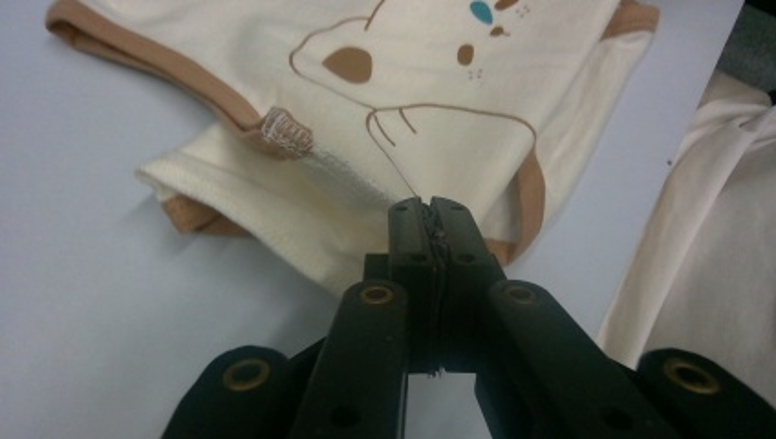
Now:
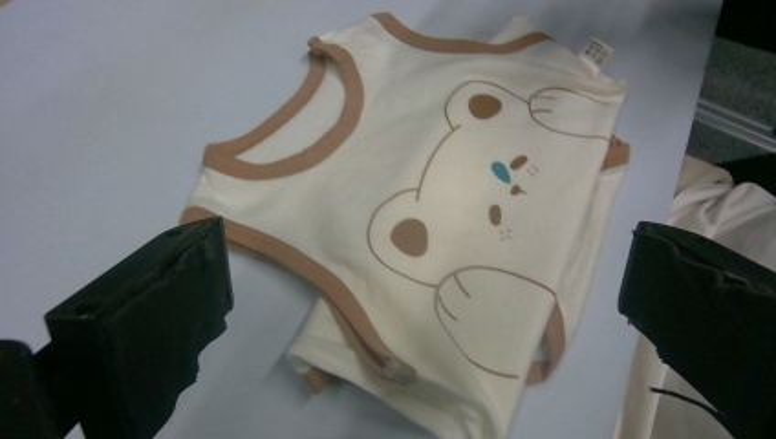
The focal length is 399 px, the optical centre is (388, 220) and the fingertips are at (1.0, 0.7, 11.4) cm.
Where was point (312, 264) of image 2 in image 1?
[212, 79]
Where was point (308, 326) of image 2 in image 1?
[185, 146]
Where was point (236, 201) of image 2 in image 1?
[134, 10]
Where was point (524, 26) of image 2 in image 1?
out of view
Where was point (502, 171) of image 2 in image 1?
[483, 10]
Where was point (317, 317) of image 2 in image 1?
[202, 138]
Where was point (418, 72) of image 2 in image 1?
out of view
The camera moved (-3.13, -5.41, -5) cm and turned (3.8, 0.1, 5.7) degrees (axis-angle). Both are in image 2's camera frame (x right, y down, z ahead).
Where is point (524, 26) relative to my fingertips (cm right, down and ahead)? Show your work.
In image 1: out of view, so can't triangulate
Estimated depth ≈ 30.6 cm
Right of the camera = (x - centre x) · depth / focal length = (524 - 388) · 30.6 / 399 = 10.4 cm
Down from the camera = (y - centre y) · depth / focal length = (26 - 220) · 30.6 / 399 = -14.9 cm
From the fingertips = (right, down, depth) - fingertips = (10.4, -14.9, 30.6) - (1.0, 0.7, 11.4) = (9.4, -15.6, 19.2) cm
Is that point where the fingertips would close? no
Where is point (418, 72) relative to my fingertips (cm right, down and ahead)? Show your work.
In image 1: out of view, so can't triangulate
Estimated depth ≈ 29.0 cm
Right of the camera = (x - centre x) · depth / focal length = (418 - 388) · 29.0 / 399 = 2.2 cm
Down from the camera = (y - centre y) · depth / focal length = (72 - 220) · 29.0 / 399 = -10.8 cm
From the fingertips = (right, down, depth) - fingertips = (2.2, -10.8, 29.0) - (1.0, 0.7, 11.4) = (1.2, -11.5, 17.6) cm
Is that point where the fingertips would close? no
